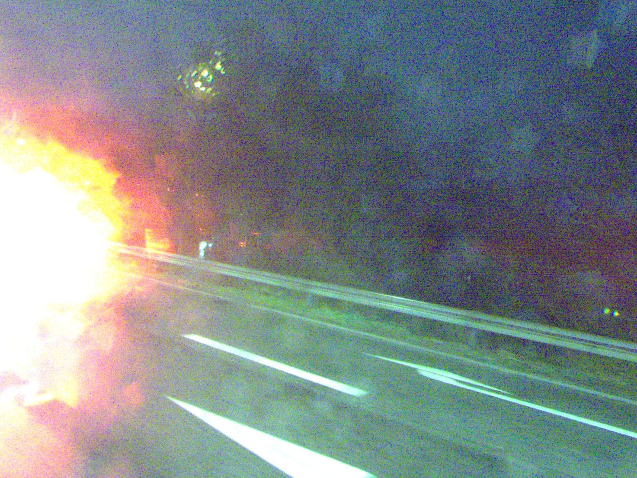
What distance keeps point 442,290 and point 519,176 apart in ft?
47.6

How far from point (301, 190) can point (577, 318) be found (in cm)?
1015

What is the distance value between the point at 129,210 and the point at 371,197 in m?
13.8

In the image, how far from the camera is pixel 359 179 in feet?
57.2

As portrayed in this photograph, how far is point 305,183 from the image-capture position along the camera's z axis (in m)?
16.0

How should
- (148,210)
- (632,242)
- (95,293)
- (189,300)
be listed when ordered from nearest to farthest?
1. (95,293)
2. (189,300)
3. (632,242)
4. (148,210)

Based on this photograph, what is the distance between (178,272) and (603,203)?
13.5 meters

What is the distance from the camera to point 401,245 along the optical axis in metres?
16.2

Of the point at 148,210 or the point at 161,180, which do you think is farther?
the point at 148,210

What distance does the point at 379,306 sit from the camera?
9048 mm

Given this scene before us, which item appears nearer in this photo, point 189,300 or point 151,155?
point 189,300

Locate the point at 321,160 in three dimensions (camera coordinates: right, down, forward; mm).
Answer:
(114, -2698, 15393)

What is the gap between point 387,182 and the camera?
15.9m

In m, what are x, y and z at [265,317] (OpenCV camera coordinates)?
(-1.15, 1.65, 9.35)

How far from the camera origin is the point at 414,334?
922 centimetres

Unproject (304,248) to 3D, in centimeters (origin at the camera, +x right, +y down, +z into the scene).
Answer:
(-45, 32, 1476)

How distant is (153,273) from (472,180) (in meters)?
19.1

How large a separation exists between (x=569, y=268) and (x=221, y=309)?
9.42 metres

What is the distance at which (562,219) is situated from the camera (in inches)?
462

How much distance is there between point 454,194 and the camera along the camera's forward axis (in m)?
26.9

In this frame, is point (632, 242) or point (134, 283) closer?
point (134, 283)

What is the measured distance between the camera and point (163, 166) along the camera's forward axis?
2062 centimetres

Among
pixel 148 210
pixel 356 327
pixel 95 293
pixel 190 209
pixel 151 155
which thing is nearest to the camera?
pixel 95 293
